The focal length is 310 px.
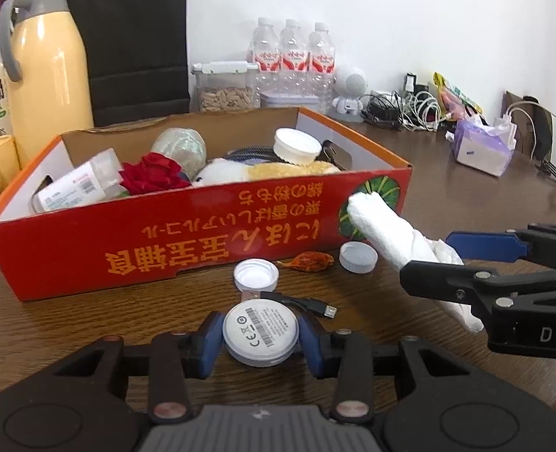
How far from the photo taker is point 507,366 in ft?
0.513

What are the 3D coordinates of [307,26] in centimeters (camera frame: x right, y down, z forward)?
(7.1, -44.7, 59.5)

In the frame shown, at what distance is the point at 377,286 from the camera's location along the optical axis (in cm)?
21.8

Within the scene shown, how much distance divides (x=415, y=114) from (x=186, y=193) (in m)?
0.704

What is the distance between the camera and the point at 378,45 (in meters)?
0.661

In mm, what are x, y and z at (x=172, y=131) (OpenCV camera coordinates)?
(-119, -110, 332)

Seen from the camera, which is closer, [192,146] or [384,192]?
[384,192]

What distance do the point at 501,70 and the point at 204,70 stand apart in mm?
1009

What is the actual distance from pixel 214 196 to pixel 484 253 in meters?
0.178

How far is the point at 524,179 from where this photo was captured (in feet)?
1.648

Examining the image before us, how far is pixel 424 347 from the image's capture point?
86 mm

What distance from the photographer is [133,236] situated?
7.03 inches

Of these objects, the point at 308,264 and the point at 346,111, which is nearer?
the point at 308,264

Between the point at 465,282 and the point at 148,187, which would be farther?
the point at 148,187

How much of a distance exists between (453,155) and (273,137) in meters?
0.382

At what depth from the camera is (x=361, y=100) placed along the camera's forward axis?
68.8 centimetres

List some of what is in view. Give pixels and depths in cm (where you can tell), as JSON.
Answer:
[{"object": "round white cable reel", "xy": [260, 327]}, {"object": "black USB cable", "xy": [298, 302]}, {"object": "dried orange scrap", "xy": [311, 262], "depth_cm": 22.3}, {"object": "red cardboard box", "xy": [189, 231], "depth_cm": 19.2}, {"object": "yellow thermos", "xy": [47, 76], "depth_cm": 30.3}, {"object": "purple tissue pack", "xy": [482, 147], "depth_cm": 46.2}]

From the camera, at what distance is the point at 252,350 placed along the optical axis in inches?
5.30
